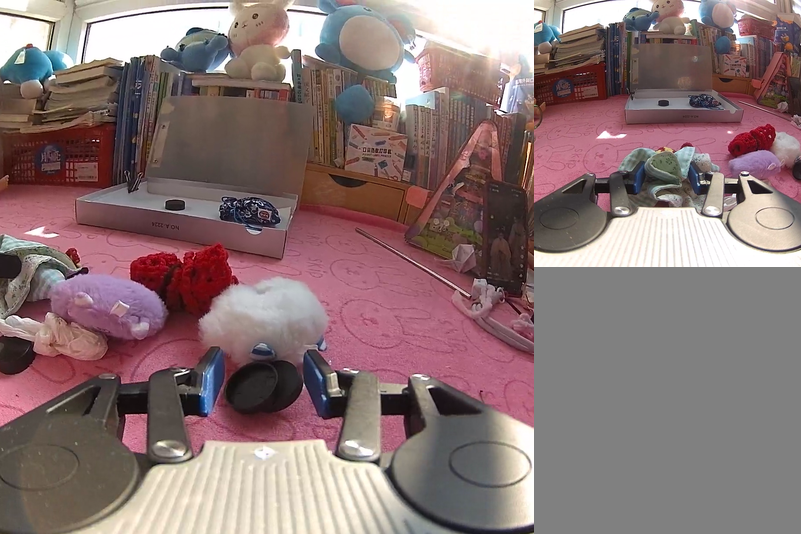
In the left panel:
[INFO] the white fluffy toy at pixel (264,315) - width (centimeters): 8.3
